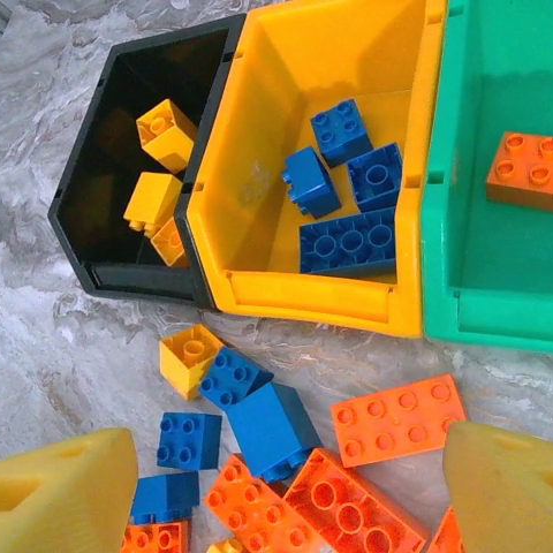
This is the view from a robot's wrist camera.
**Question:** Want the square yellow lego seen at (151, 206) farther from the image centre? Push it from which side, left or right?
**Answer:** right

**Question:** Suppose the image were accidentally flipped top-to-bottom. On which side of centre would the square yellow lego seen at (151, 206) then be, right or left?
**Answer:** left

